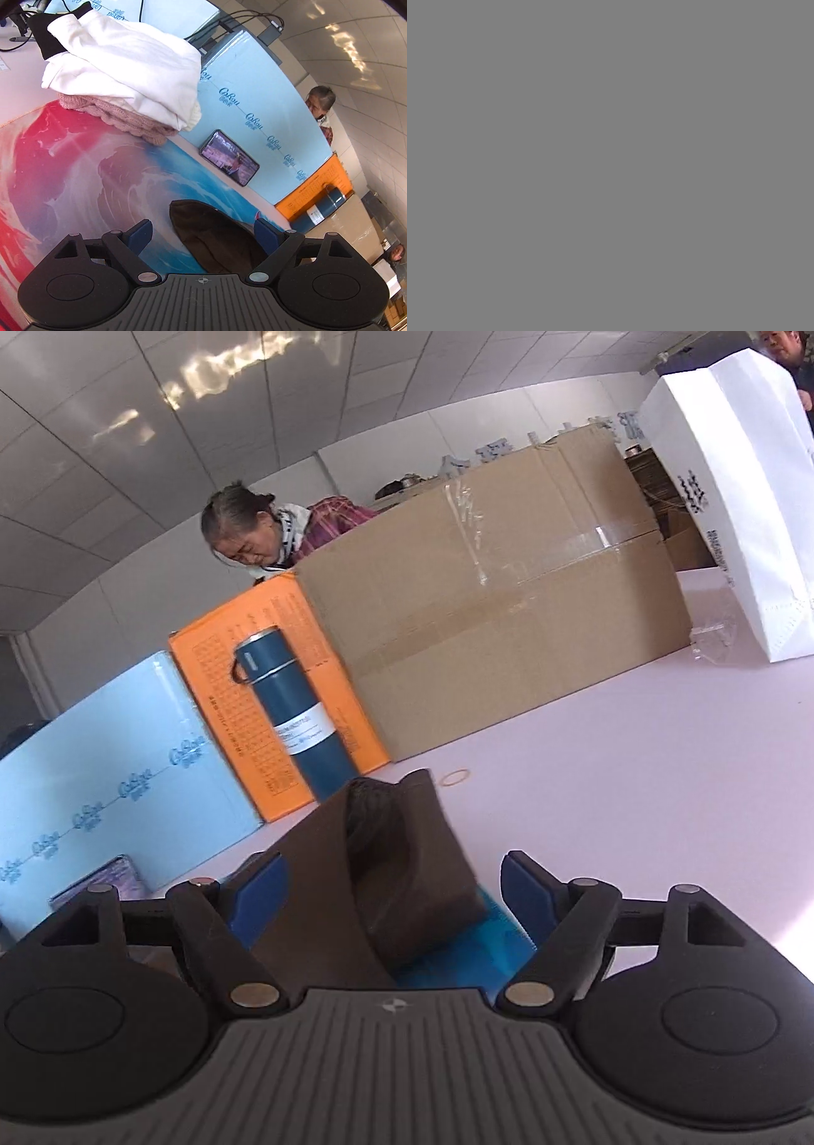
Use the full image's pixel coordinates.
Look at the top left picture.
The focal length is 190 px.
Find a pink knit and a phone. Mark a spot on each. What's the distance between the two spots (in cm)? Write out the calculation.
Pink knit: at (121, 117), depth ≈ 23.8 cm
Phone: at (229, 158), depth ≈ 46.3 cm
Gap across the image ≈ 17.9 cm
Depth gap = 46.3 - 23.8 = 22.5 cm
Distance = √(gap across the image² + depth gap²) = √(17.9² + 22.5²) = 28.8 cm
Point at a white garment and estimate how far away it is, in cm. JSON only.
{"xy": [127, 61], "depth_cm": 18.5}
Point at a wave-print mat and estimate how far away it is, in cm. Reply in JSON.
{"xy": [76, 173], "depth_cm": 15.4}
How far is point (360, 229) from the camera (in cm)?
57.2
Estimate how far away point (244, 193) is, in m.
0.487
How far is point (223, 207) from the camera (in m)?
0.342
